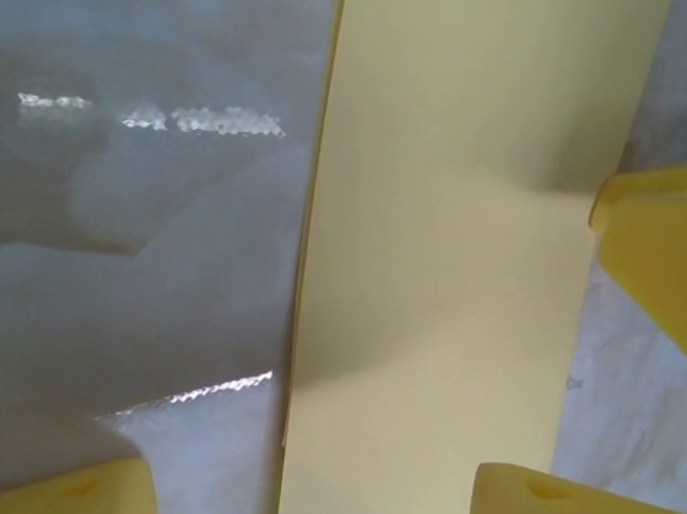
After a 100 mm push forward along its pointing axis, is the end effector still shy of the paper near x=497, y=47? no
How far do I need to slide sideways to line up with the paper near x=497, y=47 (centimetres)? 3.5 cm to the right
